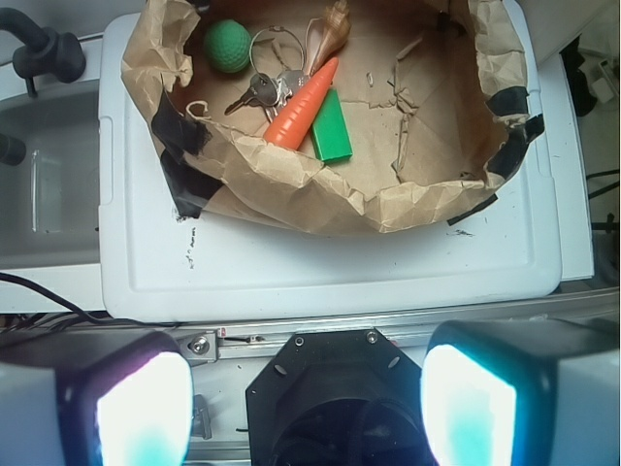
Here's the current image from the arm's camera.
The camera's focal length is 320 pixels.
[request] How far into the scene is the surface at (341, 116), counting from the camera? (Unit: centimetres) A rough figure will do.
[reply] Roughly 27cm.
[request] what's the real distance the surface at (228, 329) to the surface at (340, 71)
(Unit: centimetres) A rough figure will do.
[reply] 25cm
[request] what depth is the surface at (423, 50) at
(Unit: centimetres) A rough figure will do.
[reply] 28cm or so.
